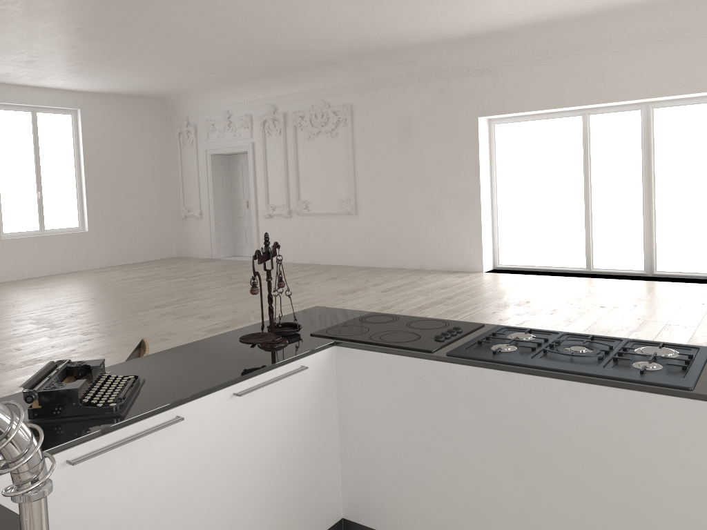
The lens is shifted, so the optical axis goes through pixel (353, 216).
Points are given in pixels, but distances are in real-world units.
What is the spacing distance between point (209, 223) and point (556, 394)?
1272 centimetres

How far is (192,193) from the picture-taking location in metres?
14.5

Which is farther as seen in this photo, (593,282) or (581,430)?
(593,282)

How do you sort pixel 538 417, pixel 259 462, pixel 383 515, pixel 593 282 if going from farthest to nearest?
pixel 593 282 → pixel 383 515 → pixel 259 462 → pixel 538 417

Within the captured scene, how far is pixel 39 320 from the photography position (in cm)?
784

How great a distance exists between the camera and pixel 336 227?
1202cm

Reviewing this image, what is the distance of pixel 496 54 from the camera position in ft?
32.2

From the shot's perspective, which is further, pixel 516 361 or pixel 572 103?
pixel 572 103

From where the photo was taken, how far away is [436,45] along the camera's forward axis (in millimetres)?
10063

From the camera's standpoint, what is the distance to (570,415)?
6.73 feet

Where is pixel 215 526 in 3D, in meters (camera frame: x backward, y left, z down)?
(-2.09, 0.47, 1.06)

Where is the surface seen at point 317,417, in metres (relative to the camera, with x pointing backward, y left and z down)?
(-2.54, 0.15, 0.84)

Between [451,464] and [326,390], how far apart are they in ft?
1.93

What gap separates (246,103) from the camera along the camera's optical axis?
1322 centimetres

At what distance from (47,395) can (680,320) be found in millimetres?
6283

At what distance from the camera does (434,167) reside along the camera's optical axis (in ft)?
35.0

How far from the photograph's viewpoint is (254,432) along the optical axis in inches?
88.3

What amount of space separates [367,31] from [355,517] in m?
7.54

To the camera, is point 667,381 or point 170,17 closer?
point 667,381

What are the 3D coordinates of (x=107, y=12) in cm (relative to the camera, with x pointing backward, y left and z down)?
(-750, 303, -251)

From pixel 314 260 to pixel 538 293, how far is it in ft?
17.6

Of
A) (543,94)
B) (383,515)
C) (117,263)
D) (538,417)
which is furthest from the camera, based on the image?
(117,263)

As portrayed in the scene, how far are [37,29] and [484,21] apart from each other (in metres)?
6.12
